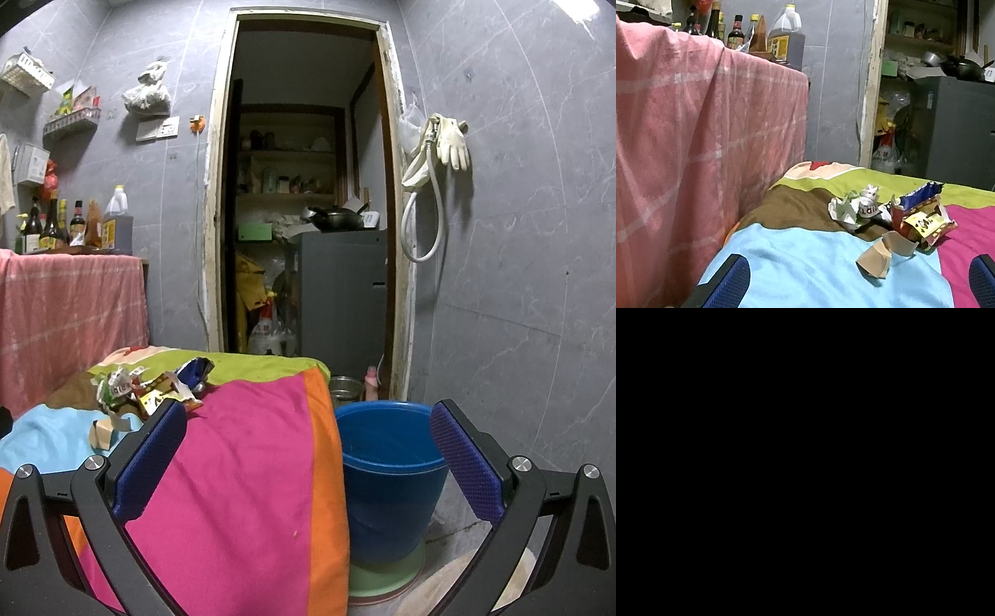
Operator: Compute the depth of the glossy torn snack packet at (921,221) in camera coordinates. Reply in plain English.
Robot: The camera is 285 millimetres from the glossy torn snack packet at (921,221).
Operator: Compute the depth of the spot at pixel (792,291) in camera coordinates. Reply in plain English.
Robot: The camera is 221 millimetres from the spot at pixel (792,291).
Operator: Compute the depth of the crumpled white wrapper at (855,208) in camera coordinates. Reply in plain English.
Robot: The camera is 304 millimetres from the crumpled white wrapper at (855,208).
Operator: Compute the depth of the spot at pixel (954,158) in camera coordinates. Reply in plain English.
Robot: The camera is 1220 millimetres from the spot at pixel (954,158).
Operator: Compute the depth of the spot at pixel (837,31) in camera coordinates. Reply in plain English.
Robot: The camera is 878 millimetres from the spot at pixel (837,31).
Operator: Compute the depth of the spot at pixel (900,59) in camera coordinates. Reply in plain English.
Robot: The camera is 1992 millimetres from the spot at pixel (900,59).
Operator: how far is it the spot at pixel (830,166) to the crumpled white wrapper at (855,208)
Reply in plain English.
Robot: About 284 millimetres.
